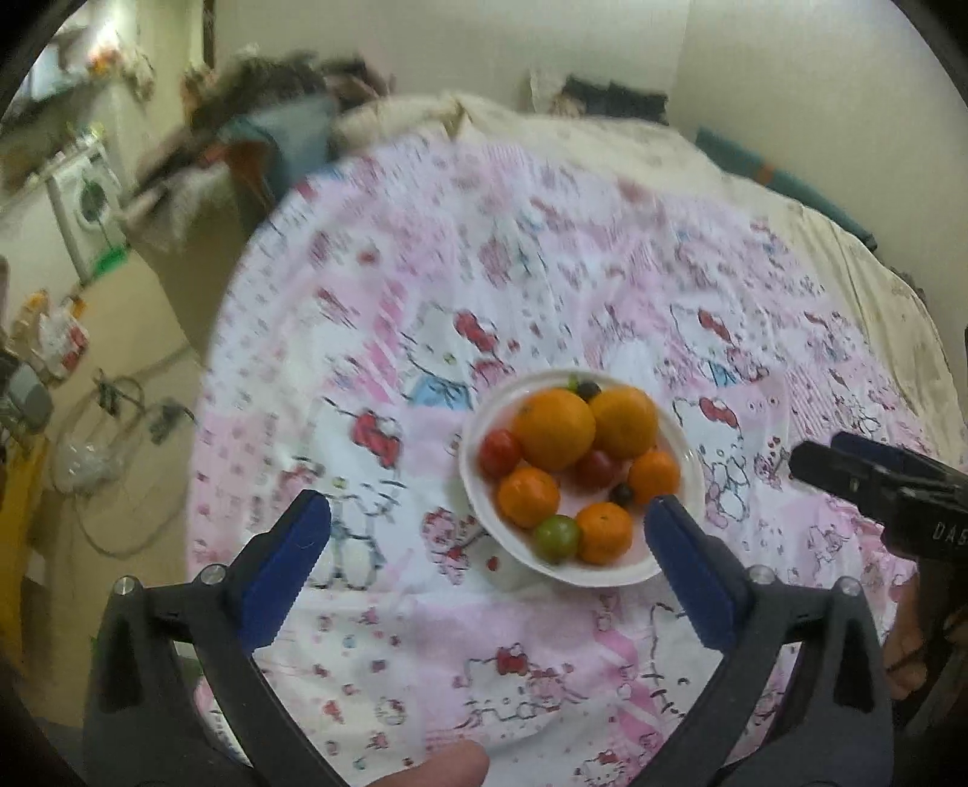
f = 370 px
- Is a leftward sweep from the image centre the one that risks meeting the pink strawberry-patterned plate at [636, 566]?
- No.
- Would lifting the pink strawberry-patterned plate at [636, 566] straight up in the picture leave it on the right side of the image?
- Yes.
